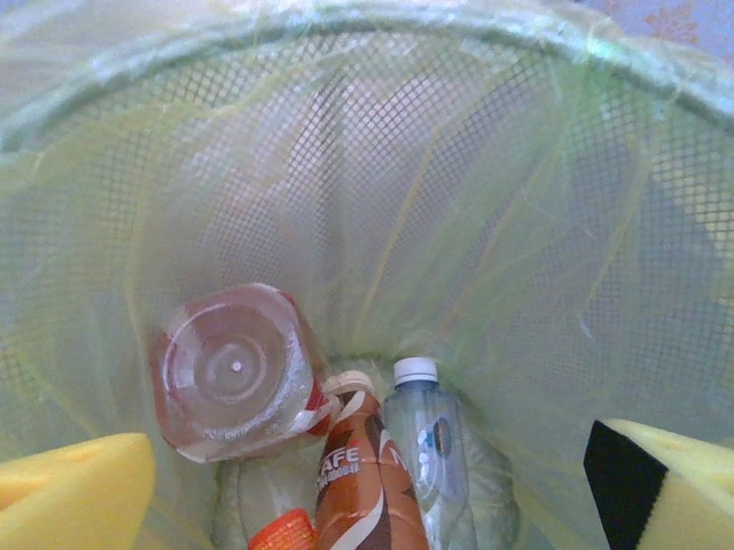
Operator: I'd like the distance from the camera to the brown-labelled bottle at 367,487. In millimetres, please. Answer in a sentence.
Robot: The depth is 234 millimetres.
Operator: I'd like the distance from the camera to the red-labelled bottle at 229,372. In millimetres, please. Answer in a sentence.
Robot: The depth is 179 millimetres.
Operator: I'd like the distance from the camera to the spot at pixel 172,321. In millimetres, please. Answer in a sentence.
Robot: The depth is 192 millimetres.
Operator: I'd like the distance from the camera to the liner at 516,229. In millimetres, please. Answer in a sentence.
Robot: The depth is 198 millimetres.
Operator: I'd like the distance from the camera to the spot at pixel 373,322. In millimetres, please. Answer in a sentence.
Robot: The depth is 316 millimetres.
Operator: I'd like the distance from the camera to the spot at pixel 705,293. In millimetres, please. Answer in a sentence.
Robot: The depth is 156 millimetres.
